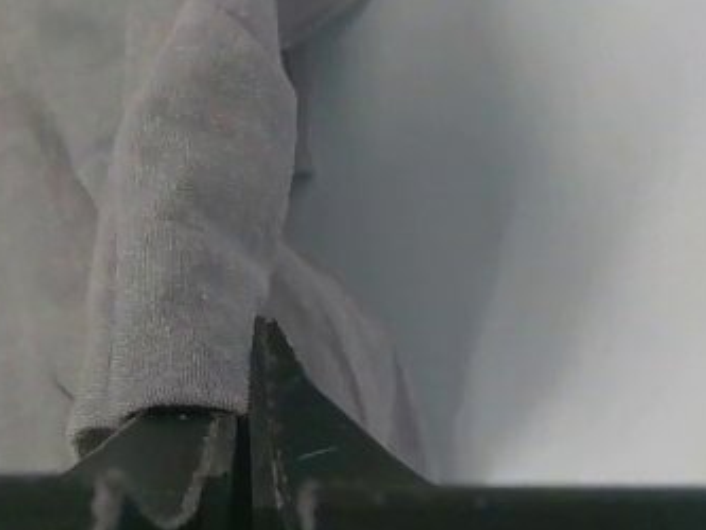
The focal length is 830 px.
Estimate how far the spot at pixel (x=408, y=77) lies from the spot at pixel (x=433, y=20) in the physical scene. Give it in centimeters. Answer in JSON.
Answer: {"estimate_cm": 2.7}
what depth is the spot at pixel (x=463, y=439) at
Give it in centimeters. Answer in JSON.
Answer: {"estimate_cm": 34.4}
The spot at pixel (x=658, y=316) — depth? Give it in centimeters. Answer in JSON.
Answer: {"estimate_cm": 33.5}
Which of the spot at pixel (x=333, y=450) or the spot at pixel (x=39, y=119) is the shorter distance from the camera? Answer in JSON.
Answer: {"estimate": "spot at pixel (x=333, y=450)"}
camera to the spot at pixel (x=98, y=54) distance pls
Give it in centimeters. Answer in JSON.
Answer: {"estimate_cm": 37.1}
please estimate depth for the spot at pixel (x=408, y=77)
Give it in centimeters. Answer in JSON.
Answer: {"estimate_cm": 35.9}
